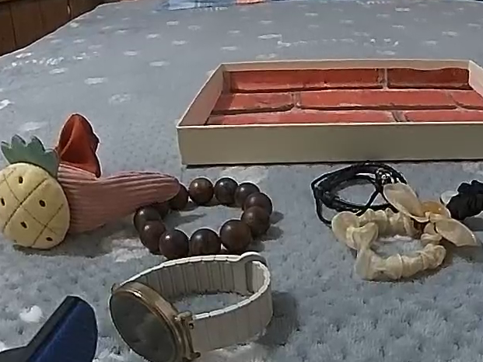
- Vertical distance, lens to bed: 16.5 centimeters
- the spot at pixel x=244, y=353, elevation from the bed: 0.0 centimeters
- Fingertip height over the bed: 7.9 centimeters
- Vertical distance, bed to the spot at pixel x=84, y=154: 4.3 centimeters
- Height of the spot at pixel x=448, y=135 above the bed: 1.9 centimeters
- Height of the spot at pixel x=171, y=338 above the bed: 1.7 centimeters
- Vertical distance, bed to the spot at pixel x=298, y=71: 1.7 centimeters
